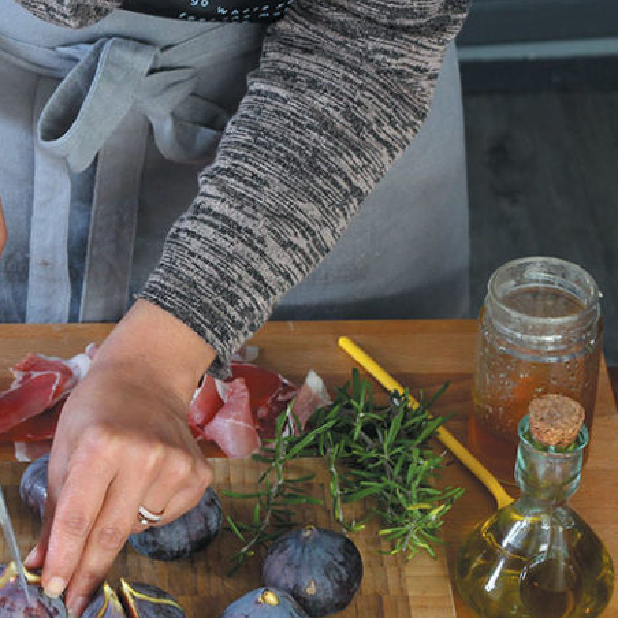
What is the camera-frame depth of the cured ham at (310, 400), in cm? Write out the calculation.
Opposite edges: (325, 384), (293, 417)
True span across the line of sight ~ 2.7 cm
Span in pixels = sqrt((325 - 293)**2 + (417 - 384)**2) = 46 px
Focal length ~ 2350 px
Depth = focal length * true span / span in pixels = 2350 * 2.7 / 46 = 137.9 cm
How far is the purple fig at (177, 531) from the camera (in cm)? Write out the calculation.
Opposite edges: (134, 551), (219, 499)
True span across the line of sight ~ 5.5 cm
Span in pixels = sqrt((219 - 134)**2 + (551 - 499)**2) = 100 px
Depth = focal length * true span / span in pixels = 2350 * 5.5 / 100 = 129.2 cm
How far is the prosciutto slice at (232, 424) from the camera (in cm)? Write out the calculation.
Opposite edges: (228, 383), (245, 459)
True span across the line of sight ~ 4.6 cm
Span in pixels = sqrt((245 - 228)**2 + (459 - 383)**2) = 78 px
Depth = focal length * true span / span in pixels = 2350 * 4.6 / 78 = 138.6 cm
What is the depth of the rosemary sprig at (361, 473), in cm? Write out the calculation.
Opposite edges: (225, 492), (461, 492)
True span across the line of sight ~ 13.3 cm
Span in pixels = 461 - 225 = 236 px
Depth = focal length * true span / span in pixels = 2350 * 13.3 / 236 = 132.4 cm
